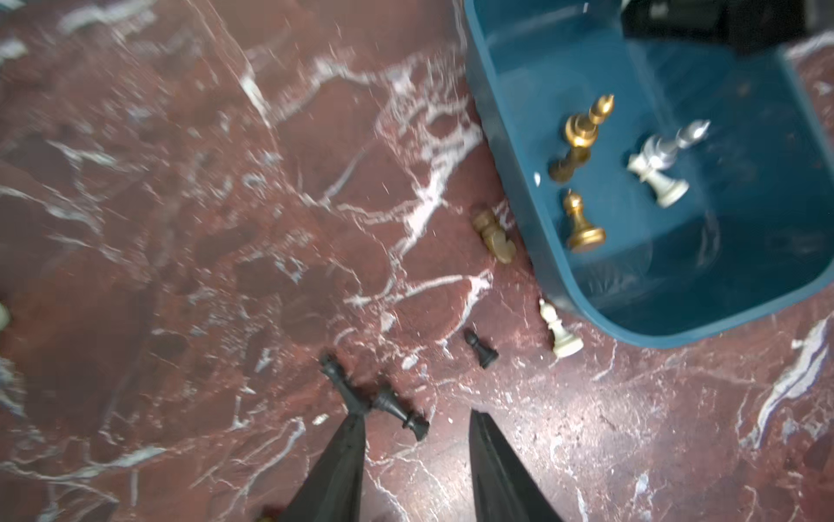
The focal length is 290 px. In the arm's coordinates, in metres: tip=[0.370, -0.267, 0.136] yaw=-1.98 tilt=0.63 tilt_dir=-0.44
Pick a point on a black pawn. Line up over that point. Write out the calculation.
Black pawn: pixel (483, 348)
Where the gripper would land: (412, 361)
Error right in the image ≈ 0.050 m
Error up in the image ≈ 0.010 m
Image right, in the arm's axes = (cos(yaw), sin(yaw)) = (cos(-1.98), sin(-1.98)) = (-0.398, -0.917)
Image up, in the arm's axes = (-sin(yaw), cos(yaw)) = (0.917, -0.398)
Move = error right × image right + error up × image up = 0.050 × (-0.398, -0.917) + 0.010 × (0.917, -0.398) = (-0.011, -0.050) m
New position = tip + move = (0.370, -0.267) + (-0.011, -0.050) = (0.359, -0.317) m
Distance to move = √((-0.011)² + (-0.050)²) = 0.051 m
Lined up before the move (within 0.02 m)? 0.051 ≥ 0.02, so no
